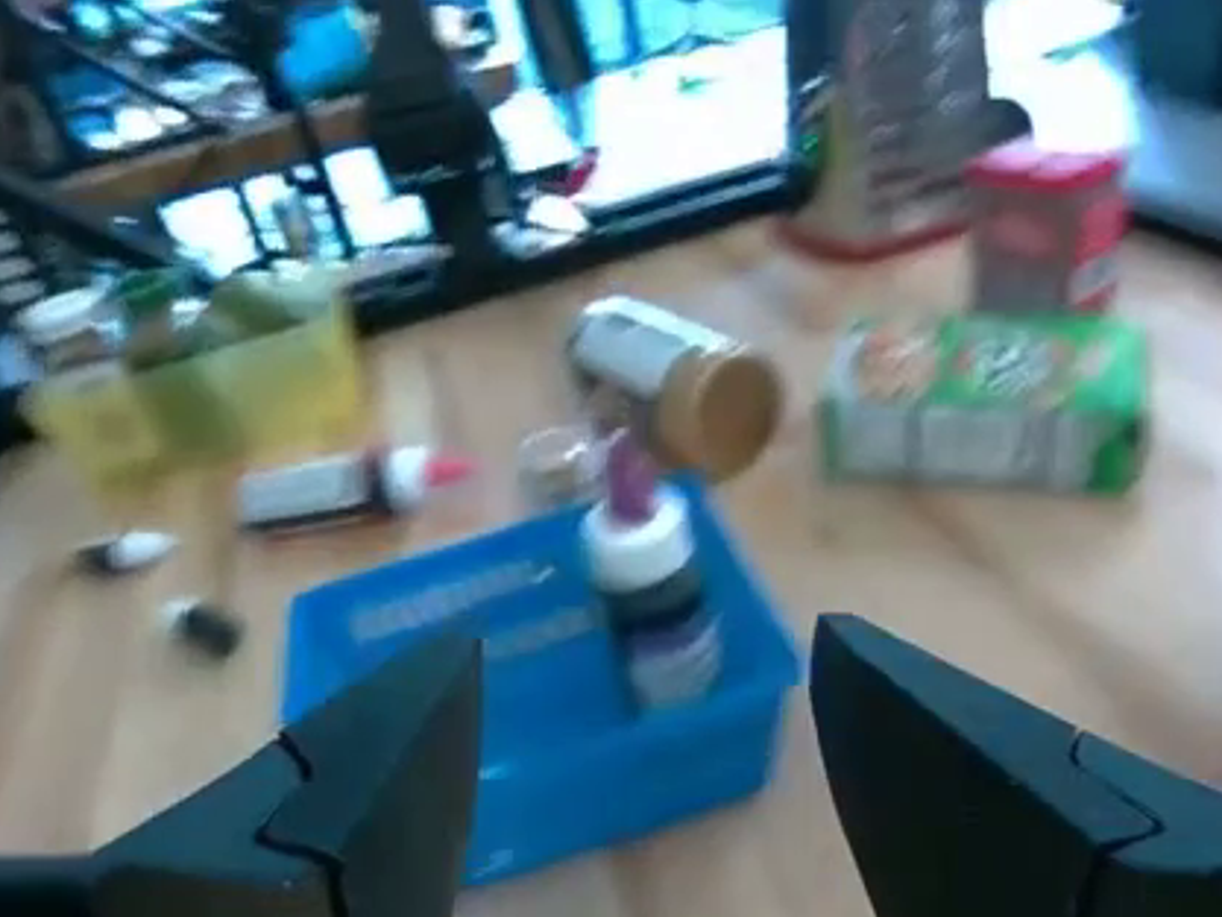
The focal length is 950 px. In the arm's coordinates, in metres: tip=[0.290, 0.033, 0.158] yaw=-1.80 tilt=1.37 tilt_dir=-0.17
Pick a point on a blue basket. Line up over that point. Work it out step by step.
Blue basket: at (523, 672)
Where the gripper would land: below the picture
Error right in the picture ~ -0.078 m
Error up in the picture ~ 0.188 m
Picture right, in the arm's axes = (cos(yaw), sin(yaw)) = (cos(-1.80), sin(-1.80)) = (-0.227, -0.974)
Picture up, in the arm's axes = (-sin(yaw), cos(yaw)) = (0.974, -0.227)
Move = error right * picture right + error up * picture up = -0.078 * (-0.227, -0.974) + 0.188 * (0.974, -0.227) = (0.201, 0.033) m
New position = tip + move = (0.290, 0.033) + (0.201, 0.033) = (0.491, 0.066) m
Distance to move = sqrt(0.201**2 + 0.033**2) = 0.204 m
Already lined up (within 0.02 m)? 0.204 >= 0.02, so no
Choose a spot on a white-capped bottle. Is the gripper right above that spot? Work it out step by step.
White-capped bottle: at (652, 596)
Where the gripper would land: below the picture
Error right in the picture ~ -0.015 m
Error up in the picture ~ 0.124 m
Picture right, in the arm's axes = (cos(yaw), sin(yaw)) = (cos(-1.80), sin(-1.80)) = (-0.227, -0.974)
Picture up, in the arm's axes = (-sin(yaw), cos(yaw)) = (0.974, -0.227)
Move = error right * picture right + error up * picture up = -0.015 * (-0.227, -0.974) + 0.124 * (0.974, -0.227) = (0.124, -0.014) m
New position = tip + move = (0.290, 0.033) + (0.124, -0.014) = (0.414, 0.019) m
Distance to move = sqrt(0.124**2 + (-0.014)**2) = 0.125 m
Lined up (within 0.02 m)? 0.125 >= 0.02, so no
